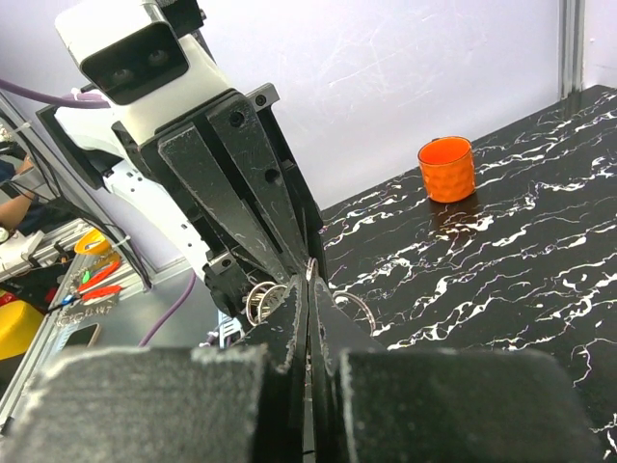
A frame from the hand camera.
What distance separates the spot at (113, 230) from the camera?
Answer:
769 millimetres.
What distance separates the spot at (356, 37) from the camera?
Answer:
687 millimetres.
What distance separates the spot at (557, 37) from the camera?
Answer:
763 millimetres.
What distance separates the spot at (410, 181) from the camera?
Answer:
754 millimetres.
What distance separates the spot at (6, 191) from the camera?
Answer:
676 millimetres.
What distance separates the spot at (334, 123) from the camera?
Answer:
767 millimetres.
